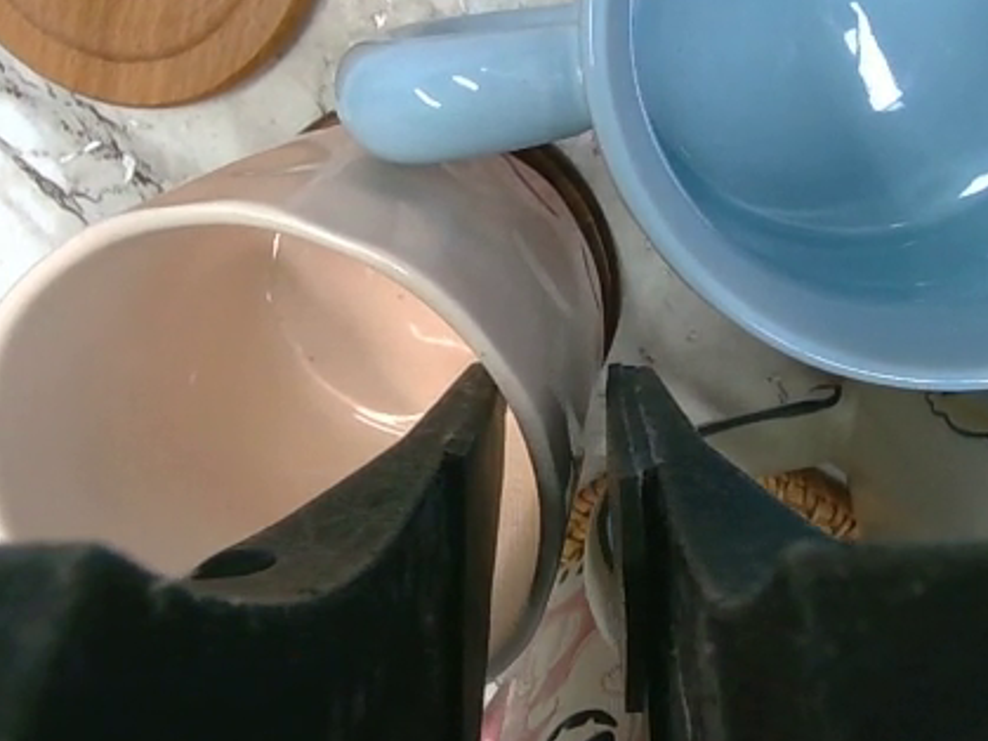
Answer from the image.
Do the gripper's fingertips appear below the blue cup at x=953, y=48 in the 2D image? yes
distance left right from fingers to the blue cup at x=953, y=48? right: 78 mm
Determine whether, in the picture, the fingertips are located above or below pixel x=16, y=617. above
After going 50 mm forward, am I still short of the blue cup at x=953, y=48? yes
